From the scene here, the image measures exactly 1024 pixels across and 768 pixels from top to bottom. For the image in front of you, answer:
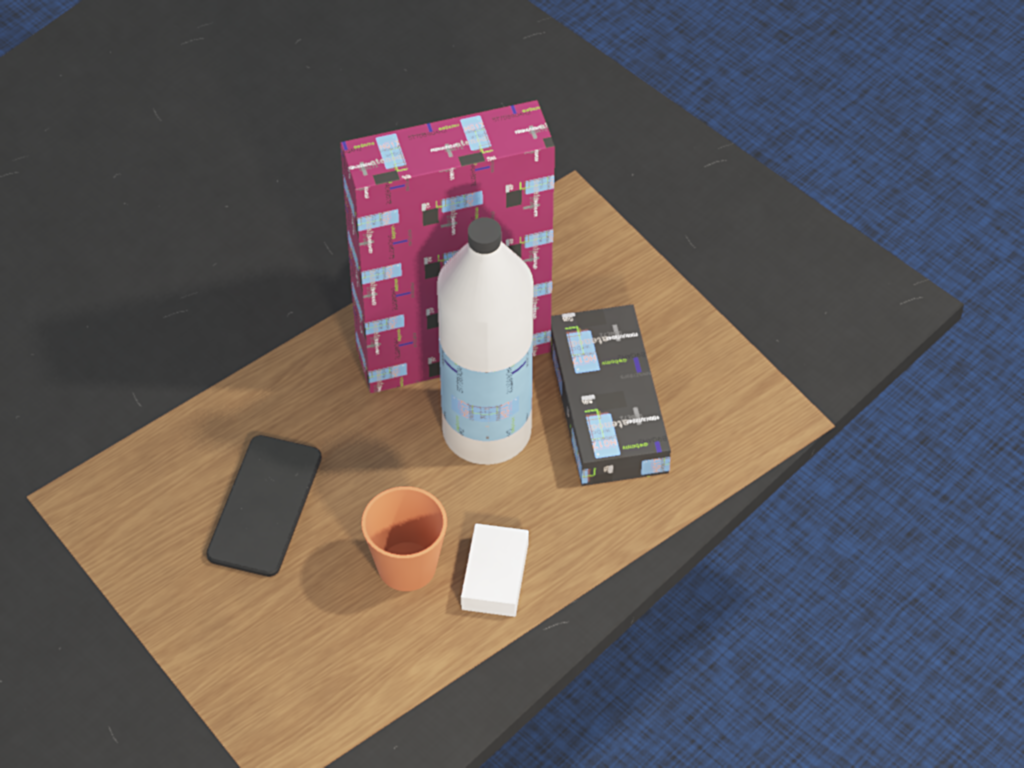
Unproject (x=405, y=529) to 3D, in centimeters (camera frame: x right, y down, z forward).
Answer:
(-10.2, 13.9, 258.1)

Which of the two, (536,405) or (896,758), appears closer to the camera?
(536,405)

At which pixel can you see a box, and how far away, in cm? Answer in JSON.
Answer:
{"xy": [495, 570], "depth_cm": 255.2}

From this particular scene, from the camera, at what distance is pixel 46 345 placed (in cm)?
273.7

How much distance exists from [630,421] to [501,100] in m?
0.47

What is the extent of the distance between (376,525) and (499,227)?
1.062 ft

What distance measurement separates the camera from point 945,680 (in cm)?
333.7

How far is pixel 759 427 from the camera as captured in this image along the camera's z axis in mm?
2678

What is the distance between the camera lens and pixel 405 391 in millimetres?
2703

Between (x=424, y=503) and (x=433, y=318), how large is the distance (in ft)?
0.64

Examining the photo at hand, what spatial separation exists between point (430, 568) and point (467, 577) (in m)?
0.04

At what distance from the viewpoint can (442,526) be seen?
2.52m

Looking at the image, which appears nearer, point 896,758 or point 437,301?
point 437,301

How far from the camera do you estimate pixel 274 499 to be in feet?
8.59

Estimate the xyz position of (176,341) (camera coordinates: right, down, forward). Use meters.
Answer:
(-0.340, -0.043, 2.740)

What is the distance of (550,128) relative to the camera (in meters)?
2.90

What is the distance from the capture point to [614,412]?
8.651ft

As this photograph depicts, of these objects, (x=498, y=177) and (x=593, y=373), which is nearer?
(x=498, y=177)
